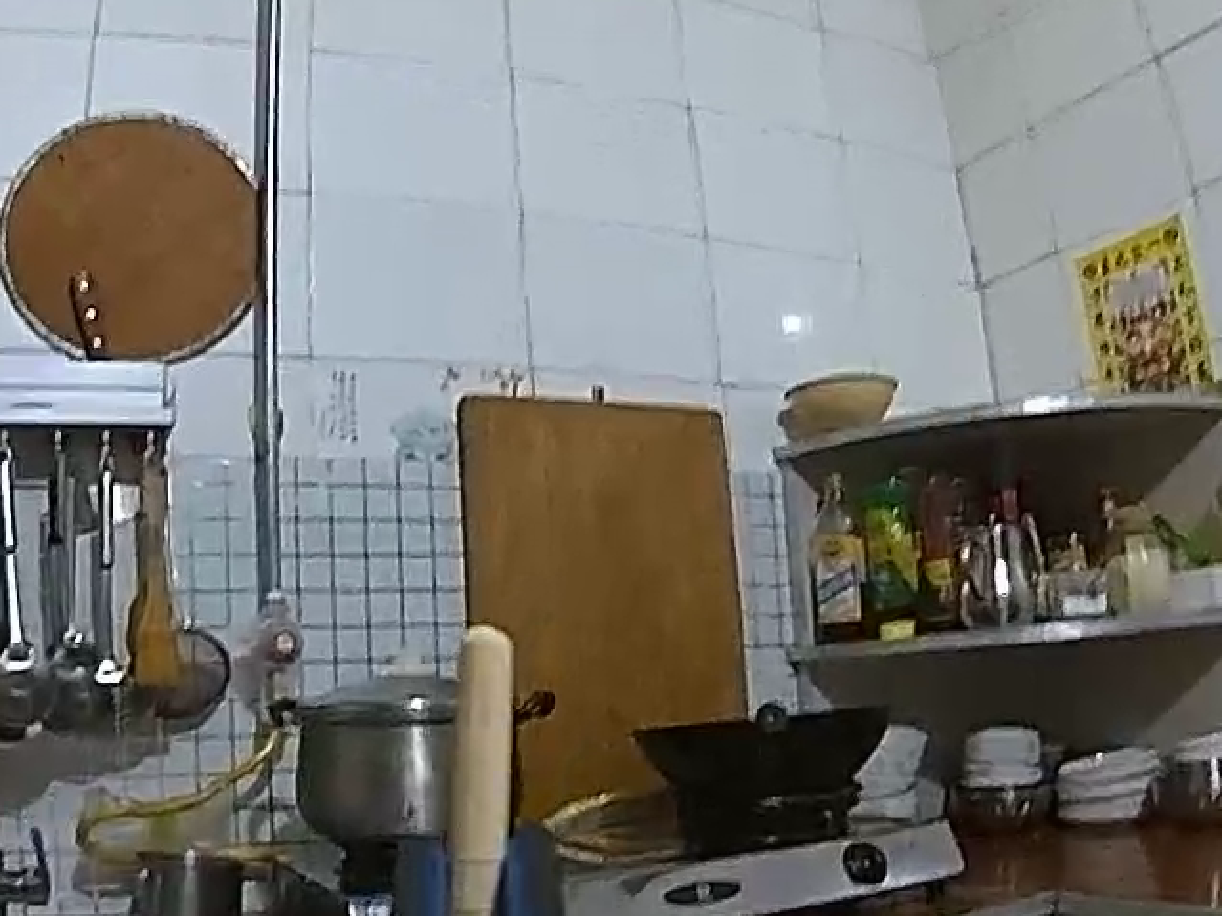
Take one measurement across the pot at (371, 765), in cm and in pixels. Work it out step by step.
Actual size ≈ 16.6 cm
Opposite edges: (368, 681), (385, 841)
Size in the image = √((385 - 368)² + (841 - 681)²) = 161 px
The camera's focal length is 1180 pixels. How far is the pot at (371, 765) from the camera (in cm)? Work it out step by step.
Depth = focal length × actual size / size in the image = 1180 × 16.6 / 161 = 121.7 cm
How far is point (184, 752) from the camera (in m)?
1.450
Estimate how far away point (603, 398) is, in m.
1.745
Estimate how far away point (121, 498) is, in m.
1.436
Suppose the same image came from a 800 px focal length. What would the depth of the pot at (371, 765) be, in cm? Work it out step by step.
Depth = focal length × actual size / size in the image = 800 × 16.6 / 161 = 82.5 cm
